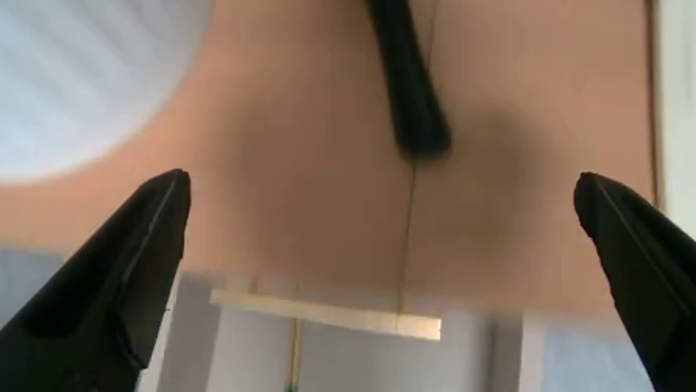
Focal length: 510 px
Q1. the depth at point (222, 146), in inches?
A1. Maybe 9.1 inches.

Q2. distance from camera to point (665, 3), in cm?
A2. Its depth is about 21.7 centimetres.

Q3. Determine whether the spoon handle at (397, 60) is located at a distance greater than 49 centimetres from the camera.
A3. No

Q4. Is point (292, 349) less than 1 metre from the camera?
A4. Yes

